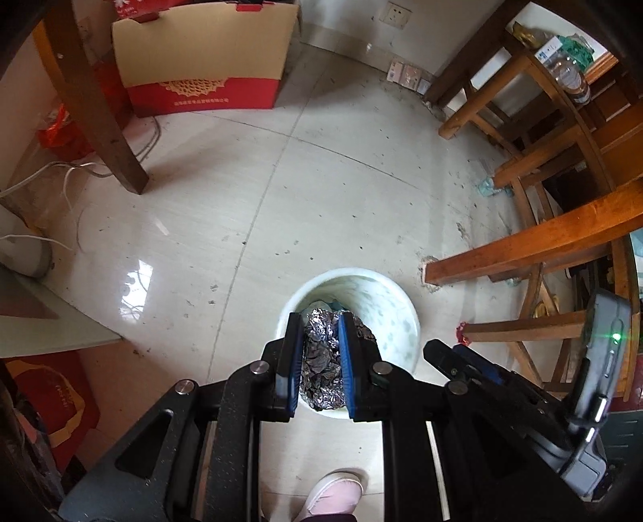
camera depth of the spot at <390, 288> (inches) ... 12
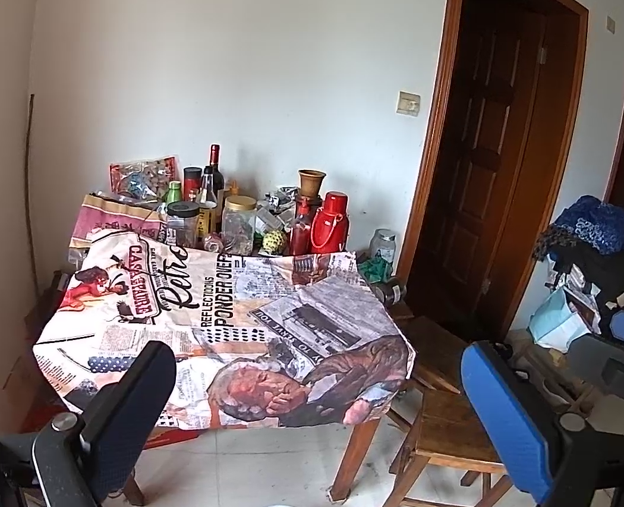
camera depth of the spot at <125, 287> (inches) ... 31
